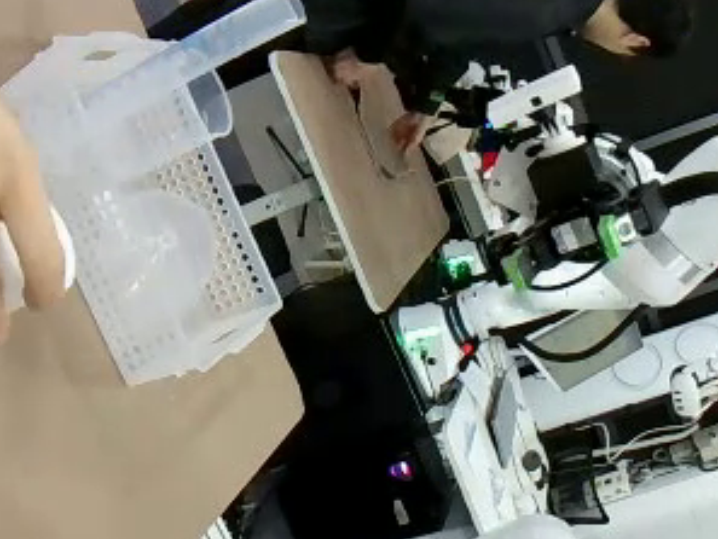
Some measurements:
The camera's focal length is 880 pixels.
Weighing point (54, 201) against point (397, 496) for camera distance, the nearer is point (54, 201).
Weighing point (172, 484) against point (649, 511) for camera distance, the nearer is point (172, 484).
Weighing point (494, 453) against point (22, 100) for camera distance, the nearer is point (22, 100).
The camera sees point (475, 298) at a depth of 6.4 ft.
